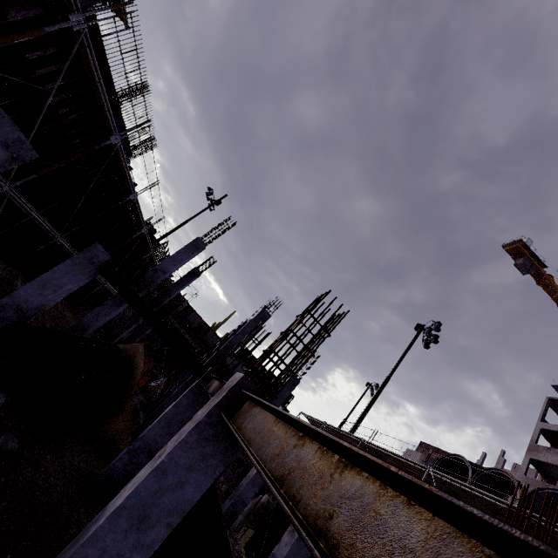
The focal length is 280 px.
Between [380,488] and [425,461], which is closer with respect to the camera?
[380,488]

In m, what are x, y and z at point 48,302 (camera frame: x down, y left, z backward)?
(0.66, 6.37, -7.70)

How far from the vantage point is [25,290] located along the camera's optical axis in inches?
289

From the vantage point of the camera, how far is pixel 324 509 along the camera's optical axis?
1244 mm

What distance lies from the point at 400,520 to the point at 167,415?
313 inches

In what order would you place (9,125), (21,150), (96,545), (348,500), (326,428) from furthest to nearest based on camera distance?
(326,428)
(21,150)
(9,125)
(96,545)
(348,500)

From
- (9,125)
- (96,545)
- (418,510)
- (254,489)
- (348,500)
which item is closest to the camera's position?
(418,510)

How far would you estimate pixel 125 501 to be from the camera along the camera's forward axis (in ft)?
9.66

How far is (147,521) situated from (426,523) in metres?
3.30

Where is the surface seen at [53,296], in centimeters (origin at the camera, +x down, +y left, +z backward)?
(46, 615, -761)

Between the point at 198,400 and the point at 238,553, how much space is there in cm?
720

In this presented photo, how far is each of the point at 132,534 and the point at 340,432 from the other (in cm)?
1435

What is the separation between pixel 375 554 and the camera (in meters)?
0.93

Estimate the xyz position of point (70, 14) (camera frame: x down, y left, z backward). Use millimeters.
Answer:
(-6402, 5052, -6750)

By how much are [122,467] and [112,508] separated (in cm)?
500

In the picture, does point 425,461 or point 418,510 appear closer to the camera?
point 418,510

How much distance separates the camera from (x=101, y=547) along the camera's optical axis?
110 inches

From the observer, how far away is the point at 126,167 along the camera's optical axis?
12555 millimetres

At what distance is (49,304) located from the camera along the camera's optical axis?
7.81 m

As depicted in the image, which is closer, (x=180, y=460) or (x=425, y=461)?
(x=180, y=460)

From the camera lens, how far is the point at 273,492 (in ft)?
4.45

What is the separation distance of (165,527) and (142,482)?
518 mm

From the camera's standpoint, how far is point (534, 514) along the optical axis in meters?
6.78
